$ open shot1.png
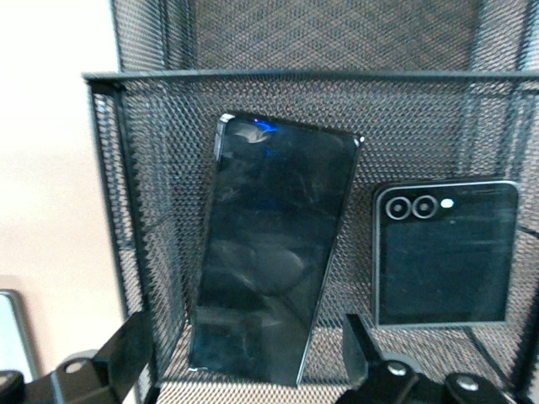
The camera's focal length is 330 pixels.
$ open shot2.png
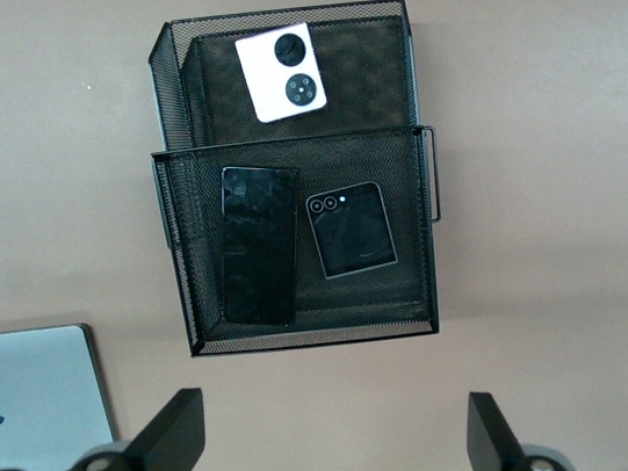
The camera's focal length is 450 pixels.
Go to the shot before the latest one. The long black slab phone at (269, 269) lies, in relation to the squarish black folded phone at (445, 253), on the left side of it in the image.
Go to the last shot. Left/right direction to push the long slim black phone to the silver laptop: left.
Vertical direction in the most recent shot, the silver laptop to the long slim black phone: up.
